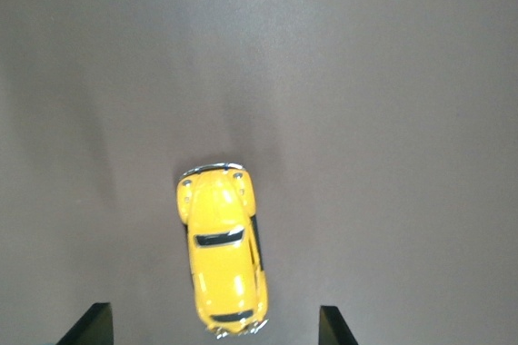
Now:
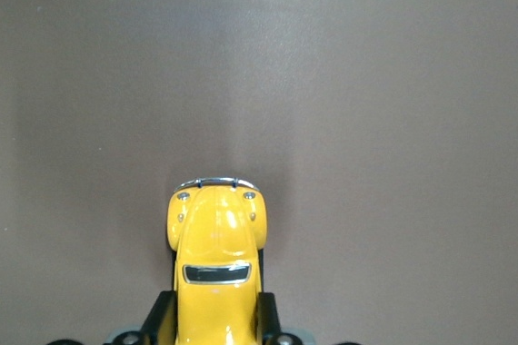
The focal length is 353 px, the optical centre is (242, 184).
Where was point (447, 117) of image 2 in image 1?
[406, 219]
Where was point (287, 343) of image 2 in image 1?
on the gripper
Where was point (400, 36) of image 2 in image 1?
[358, 164]
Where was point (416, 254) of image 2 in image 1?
[395, 324]
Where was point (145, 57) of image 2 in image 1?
[162, 223]
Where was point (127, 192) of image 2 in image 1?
[170, 320]
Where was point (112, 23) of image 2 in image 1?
[132, 202]
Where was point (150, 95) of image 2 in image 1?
[172, 250]
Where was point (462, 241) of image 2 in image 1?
[430, 308]
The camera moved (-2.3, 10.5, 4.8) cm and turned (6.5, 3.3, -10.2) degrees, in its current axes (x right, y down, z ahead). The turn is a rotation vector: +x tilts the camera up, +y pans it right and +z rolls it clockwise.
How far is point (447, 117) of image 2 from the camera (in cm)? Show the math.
Match in image 1: (406, 219)
Lens distortion: small
With the camera's turn undone = (406, 219) rotated by (-6.5, -3.3, 10.2) degrees = (373, 285)
Disparity in y = 285 - 117 = 168 px
Pixels from centre = 285 - 184 = 101 px
Depth = (focal length * move down - pixels from centre * move ahead) / disparity = (353 * 10.5 - 101 * 4.8) / 168 = (3706.5 - 484.8) / 168 = 3221.7 / 168 = 19.2 cm
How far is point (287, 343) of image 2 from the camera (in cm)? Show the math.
Match in image 1: it moves with the camera, so can't triangulate
Estimated depth ~ 11.4 cm
